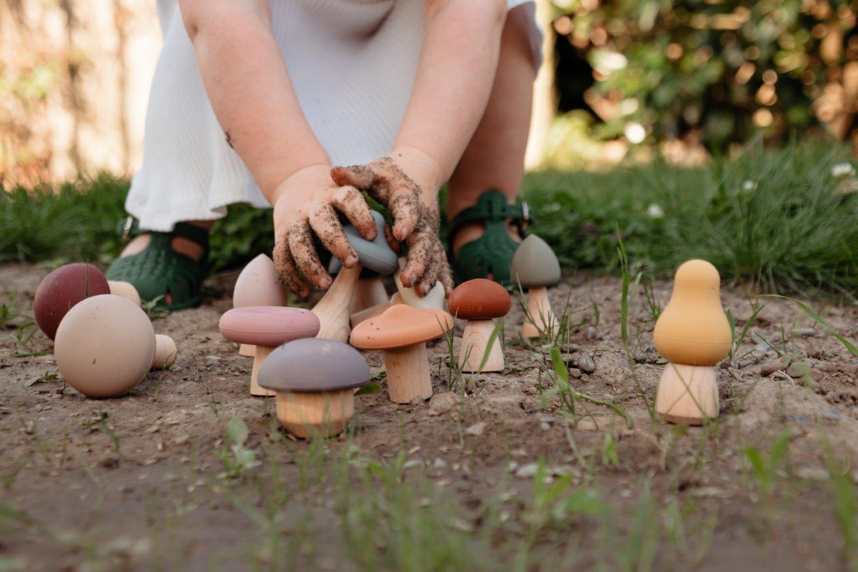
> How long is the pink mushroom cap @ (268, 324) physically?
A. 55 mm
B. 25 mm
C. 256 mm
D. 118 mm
A
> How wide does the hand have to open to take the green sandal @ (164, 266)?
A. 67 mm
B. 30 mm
A
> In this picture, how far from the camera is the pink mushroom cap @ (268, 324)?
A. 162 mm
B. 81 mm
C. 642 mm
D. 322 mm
C
